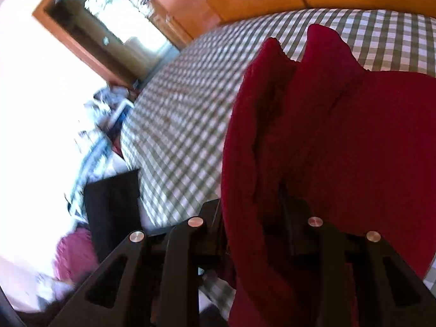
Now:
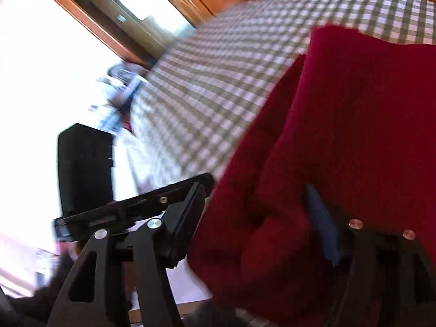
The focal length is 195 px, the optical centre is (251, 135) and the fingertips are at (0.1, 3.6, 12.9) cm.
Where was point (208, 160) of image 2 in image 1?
[189, 187]
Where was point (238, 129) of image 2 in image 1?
[214, 157]
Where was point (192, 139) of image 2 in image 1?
[174, 168]
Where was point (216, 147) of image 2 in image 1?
[195, 175]
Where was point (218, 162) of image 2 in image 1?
[197, 188]
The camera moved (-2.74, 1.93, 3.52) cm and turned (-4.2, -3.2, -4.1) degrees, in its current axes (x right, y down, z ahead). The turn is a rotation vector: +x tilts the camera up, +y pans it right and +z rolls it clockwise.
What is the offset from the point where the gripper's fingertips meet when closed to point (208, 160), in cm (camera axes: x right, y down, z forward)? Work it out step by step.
In image 1: (189, 187)
Lens distortion: small
Corrected for the turn = (189, 187) rotated by (4.2, 3.2, 4.1) degrees = (199, 167)
Parallax in x = 199 - 208 = -9 px, too small to triangulate
Estimated depth ≈ 27.8 cm
Right of the camera ≈ -6.4 cm
Down from the camera ≈ 3.7 cm
Offset = (right, down, depth) - fingertips = (-6.4, 3.7, 27.8) - (0.1, 3.6, 12.9) = (-6.5, 0.1, 14.9) cm
Is that point where the fingertips would close? no
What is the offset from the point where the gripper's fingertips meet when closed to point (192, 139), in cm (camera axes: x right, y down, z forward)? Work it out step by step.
In image 1: (174, 168)
Lens distortion: small
Corrected for the turn = (174, 168) rotated by (4.2, 3.2, 4.1) degrees = (185, 148)
Parallax in y = 148 - 139 = 9 px, too small to triangulate
Estimated depth ≈ 32.5 cm
Right of the camera ≈ -10.3 cm
Down from the camera ≈ 0.7 cm
Offset = (right, down, depth) - fingertips = (-10.3, 0.7, 32.5) - (0.1, 3.6, 12.9) = (-10.4, -2.9, 19.6) cm
Is that point where the fingertips would close? no
